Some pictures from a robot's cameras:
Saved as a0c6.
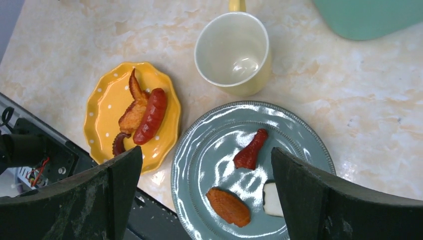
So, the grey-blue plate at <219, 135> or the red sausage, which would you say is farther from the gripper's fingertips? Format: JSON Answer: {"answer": "red sausage"}
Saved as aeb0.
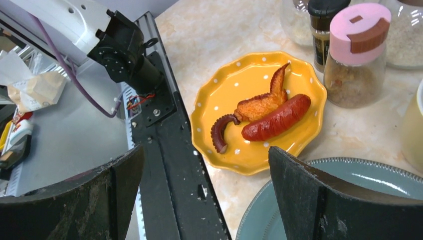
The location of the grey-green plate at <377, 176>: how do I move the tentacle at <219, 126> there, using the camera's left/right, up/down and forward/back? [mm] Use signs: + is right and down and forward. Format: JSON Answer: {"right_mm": 151, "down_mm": 47, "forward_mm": -107}
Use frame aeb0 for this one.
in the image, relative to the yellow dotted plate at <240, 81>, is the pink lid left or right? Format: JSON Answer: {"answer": "right"}
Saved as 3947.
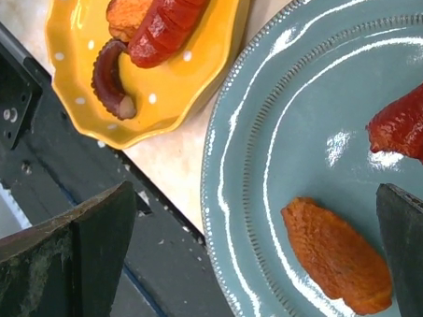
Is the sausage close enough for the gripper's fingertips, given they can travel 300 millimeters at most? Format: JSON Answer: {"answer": true}
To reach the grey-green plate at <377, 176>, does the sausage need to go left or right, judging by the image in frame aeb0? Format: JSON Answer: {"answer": "right"}
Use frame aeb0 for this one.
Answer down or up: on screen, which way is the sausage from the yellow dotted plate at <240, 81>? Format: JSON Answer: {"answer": "down"}
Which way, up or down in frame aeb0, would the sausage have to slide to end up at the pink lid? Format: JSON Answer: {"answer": "up"}
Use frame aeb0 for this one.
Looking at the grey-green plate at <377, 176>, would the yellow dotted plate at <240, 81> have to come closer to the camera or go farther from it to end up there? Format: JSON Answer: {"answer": "closer"}
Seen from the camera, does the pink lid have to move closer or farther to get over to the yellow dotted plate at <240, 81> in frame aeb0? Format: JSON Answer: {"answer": "farther"}
